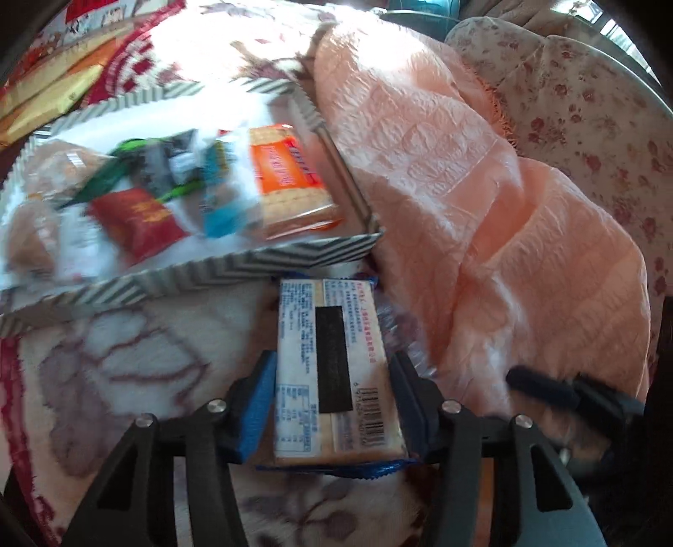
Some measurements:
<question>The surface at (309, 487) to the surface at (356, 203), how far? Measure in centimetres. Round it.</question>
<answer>19 cm.</answer>
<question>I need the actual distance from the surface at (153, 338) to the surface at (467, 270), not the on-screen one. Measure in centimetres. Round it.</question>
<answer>23 cm.</answer>
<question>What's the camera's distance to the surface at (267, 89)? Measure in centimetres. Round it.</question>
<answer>22 cm.</answer>
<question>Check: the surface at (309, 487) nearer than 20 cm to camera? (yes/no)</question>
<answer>Yes.</answer>
